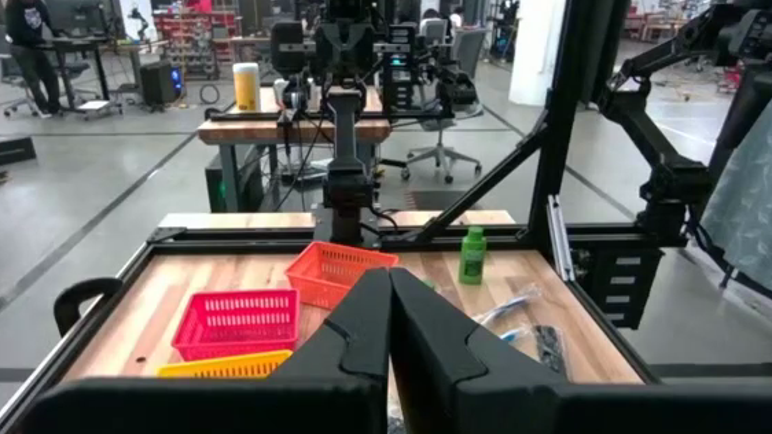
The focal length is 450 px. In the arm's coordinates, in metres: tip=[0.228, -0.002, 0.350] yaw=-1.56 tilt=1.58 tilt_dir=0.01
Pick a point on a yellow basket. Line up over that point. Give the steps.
Yellow basket: pixel (253, 366)
Where the gripper would land: below the image
Offset right in the image: about -0.118 m
Offset up in the image: about 0.326 m
Image right, in the arm's axes = (cos(yaw), sin(yaw)) = (cos(-1.56), sin(-1.56)) = (0.011, -1.000)
Image up, in the arm's axes = (-sin(yaw), cos(yaw)) = (1.000, 0.011)
Move = offset right * image right + offset up * image up = -0.118 * (0.011, -1.000) + 0.326 * (1.000, 0.011) = (0.325, 0.122) m
New position = tip + move = (0.228, -0.002) + (0.325, 0.122) = (0.553, 0.120) m
Distance to move = sqrt(0.325^2 + 0.122^2) = 0.347 m
Already lined up (within 0.02 m)? 0.347 >= 0.02, so no
